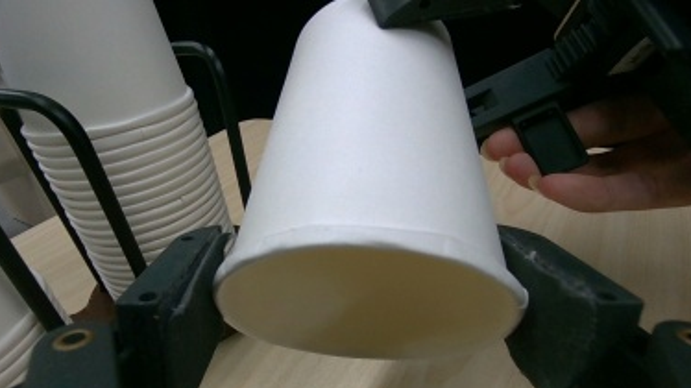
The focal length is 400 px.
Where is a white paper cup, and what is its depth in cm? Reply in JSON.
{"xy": [363, 274], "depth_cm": 6.4}
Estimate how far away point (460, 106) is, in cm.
8.6
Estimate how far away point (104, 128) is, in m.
0.155
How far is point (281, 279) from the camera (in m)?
0.068
